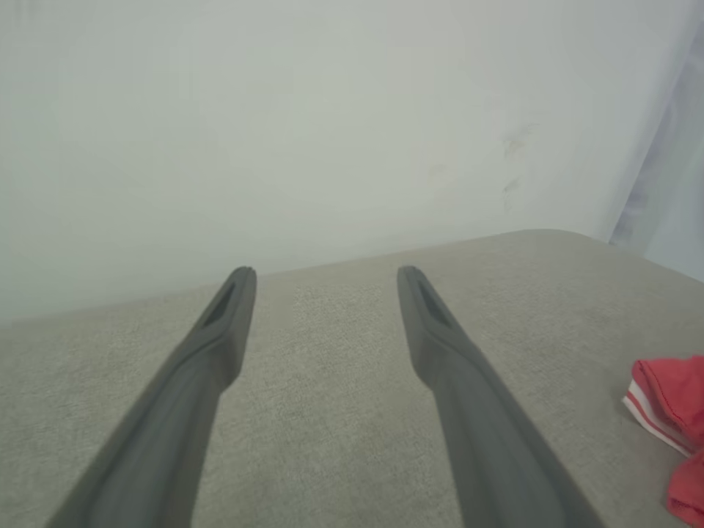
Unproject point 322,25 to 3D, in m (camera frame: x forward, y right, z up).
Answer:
(0.450, -0.039, 0.310)

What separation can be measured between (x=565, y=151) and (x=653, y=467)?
2.408 ft

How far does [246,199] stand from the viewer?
0.501 m

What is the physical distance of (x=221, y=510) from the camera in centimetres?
17.2

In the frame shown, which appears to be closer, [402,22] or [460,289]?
[460,289]

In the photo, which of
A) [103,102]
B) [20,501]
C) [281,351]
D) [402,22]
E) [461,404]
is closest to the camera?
[461,404]

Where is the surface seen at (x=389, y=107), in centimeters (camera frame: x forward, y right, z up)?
(54.5, 5.6, 24.1)

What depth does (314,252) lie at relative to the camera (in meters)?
0.593

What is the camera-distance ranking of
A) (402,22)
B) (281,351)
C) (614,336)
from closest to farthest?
(281,351), (614,336), (402,22)

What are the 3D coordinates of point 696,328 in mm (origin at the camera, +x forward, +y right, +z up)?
(347, 332, -63)

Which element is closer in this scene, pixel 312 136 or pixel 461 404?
pixel 461 404

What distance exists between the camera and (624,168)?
915 mm

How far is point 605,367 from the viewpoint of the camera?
283mm

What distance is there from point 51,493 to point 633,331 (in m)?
0.438

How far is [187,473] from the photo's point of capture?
0.203 feet

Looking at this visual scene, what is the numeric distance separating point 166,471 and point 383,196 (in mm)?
579

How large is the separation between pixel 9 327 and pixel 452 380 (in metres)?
0.382

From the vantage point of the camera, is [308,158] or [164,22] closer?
[164,22]

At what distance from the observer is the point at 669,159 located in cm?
91.6

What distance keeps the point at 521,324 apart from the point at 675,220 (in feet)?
3.157

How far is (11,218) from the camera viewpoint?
380 mm

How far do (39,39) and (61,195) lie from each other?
0.163 m

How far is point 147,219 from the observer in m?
0.450
